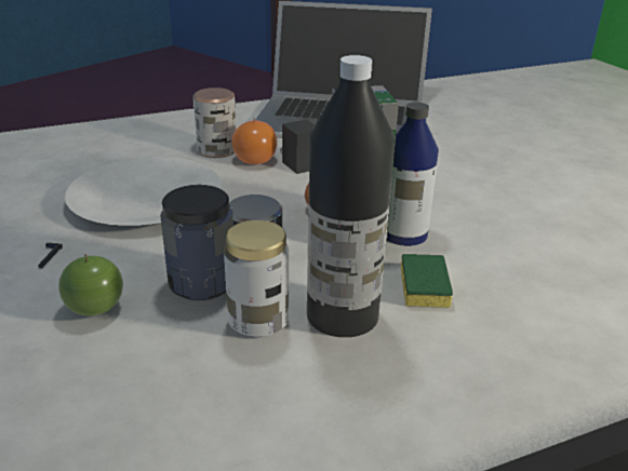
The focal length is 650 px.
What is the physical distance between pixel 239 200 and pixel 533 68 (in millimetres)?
1082

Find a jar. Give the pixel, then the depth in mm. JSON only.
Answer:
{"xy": [196, 240], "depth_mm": 755}

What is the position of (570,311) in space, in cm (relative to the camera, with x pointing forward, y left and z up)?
(80.5, -31.5, -9.4)

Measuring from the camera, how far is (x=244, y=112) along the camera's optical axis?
1387 mm

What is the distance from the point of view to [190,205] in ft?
2.49

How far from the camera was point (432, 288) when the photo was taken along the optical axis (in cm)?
79.8

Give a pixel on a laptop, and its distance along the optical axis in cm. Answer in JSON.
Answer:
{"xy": [334, 38], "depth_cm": 141.4}

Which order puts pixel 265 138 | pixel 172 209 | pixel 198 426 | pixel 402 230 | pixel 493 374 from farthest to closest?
pixel 265 138 > pixel 402 230 > pixel 172 209 > pixel 493 374 > pixel 198 426

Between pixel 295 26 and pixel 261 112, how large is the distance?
22.6 centimetres

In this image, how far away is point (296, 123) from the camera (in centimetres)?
113.3

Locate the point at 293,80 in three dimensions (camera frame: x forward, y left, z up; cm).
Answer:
(144.3, 4.7, 34.6)

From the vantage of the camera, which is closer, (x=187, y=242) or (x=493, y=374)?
(x=493, y=374)

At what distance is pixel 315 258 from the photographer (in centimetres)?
71.8

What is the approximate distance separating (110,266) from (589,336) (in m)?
0.57

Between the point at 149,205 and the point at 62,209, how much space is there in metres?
0.14

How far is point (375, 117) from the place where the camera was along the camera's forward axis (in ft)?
2.10

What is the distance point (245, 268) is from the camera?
0.69 meters

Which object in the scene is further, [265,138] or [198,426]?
[265,138]

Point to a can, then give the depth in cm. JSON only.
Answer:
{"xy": [214, 121], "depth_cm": 114.3}

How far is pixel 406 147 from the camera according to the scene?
0.86m
